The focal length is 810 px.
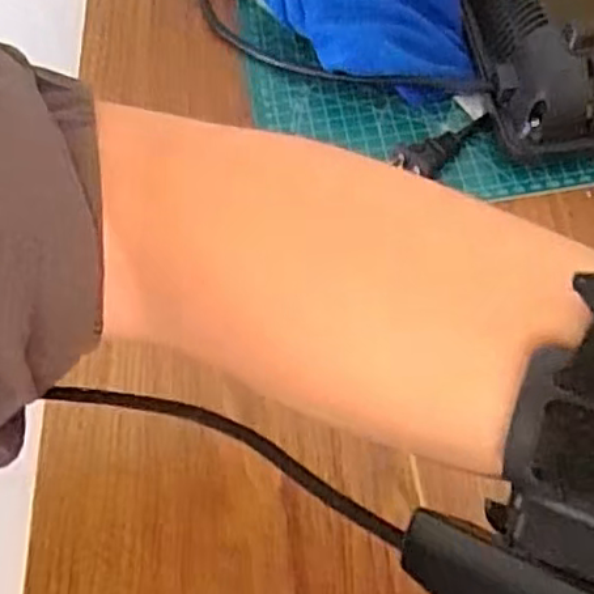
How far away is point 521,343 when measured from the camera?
7.00 inches

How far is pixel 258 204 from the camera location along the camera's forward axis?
20.1 cm

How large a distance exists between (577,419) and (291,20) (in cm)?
40.6

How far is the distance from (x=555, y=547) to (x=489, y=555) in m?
0.02

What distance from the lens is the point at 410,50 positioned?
473 mm

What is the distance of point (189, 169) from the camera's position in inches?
8.36

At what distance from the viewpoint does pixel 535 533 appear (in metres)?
0.19

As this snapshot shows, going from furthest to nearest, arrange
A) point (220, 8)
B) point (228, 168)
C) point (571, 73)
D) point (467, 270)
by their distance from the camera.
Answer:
point (220, 8) → point (571, 73) → point (228, 168) → point (467, 270)

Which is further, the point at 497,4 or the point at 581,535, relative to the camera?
the point at 497,4

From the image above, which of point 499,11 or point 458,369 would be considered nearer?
point 458,369

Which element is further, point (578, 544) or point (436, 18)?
point (436, 18)

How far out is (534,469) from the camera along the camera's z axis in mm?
176

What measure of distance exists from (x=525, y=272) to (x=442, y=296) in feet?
0.06

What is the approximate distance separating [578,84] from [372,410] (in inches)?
12.33

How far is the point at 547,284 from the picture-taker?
0.18 m

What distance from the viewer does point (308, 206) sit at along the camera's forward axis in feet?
0.66

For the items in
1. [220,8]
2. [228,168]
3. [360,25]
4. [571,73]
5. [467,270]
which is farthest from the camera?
[220,8]

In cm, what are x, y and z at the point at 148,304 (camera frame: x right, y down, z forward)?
(-4.1, 0.1, 23.1)

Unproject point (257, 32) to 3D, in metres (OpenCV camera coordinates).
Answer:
(-0.026, -0.178, 0.533)

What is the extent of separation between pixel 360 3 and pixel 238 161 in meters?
0.31

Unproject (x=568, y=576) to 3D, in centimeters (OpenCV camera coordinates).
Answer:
(6.3, 6.3, 19.0)

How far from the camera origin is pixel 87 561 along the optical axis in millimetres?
371

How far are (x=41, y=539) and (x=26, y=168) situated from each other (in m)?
0.22
